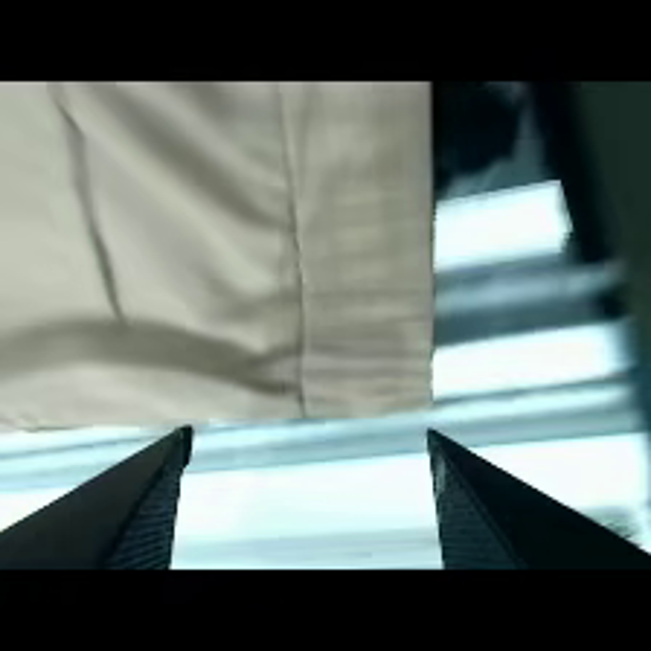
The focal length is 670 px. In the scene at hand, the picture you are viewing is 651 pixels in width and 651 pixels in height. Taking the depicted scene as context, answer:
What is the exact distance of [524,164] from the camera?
0.808 ft

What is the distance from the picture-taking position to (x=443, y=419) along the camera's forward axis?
1.049ft

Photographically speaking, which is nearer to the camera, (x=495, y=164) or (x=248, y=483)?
(x=495, y=164)

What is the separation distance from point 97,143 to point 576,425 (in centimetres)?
24.0

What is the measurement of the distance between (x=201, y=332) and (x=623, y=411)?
0.630 ft

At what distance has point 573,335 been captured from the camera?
11.21 inches

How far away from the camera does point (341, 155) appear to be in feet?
0.733

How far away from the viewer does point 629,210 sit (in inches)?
9.82

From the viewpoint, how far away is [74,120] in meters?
0.244

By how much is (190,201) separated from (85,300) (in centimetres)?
5.9

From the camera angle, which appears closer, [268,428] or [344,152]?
[344,152]

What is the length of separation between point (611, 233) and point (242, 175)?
0.467 ft

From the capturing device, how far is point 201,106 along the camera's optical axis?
233mm

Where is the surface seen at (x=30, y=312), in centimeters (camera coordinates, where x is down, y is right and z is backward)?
(-2.0, -10.3, -27.3)

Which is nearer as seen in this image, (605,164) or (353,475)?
(605,164)

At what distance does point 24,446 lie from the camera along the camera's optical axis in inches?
14.25

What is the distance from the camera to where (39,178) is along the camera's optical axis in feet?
0.830

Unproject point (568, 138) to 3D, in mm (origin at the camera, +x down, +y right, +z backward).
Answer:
(-80, 101, -238)

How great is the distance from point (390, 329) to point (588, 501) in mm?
158

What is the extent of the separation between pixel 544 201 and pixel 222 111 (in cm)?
12.5

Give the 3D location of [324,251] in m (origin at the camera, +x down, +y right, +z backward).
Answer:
(-0.040, 0.015, -0.243)
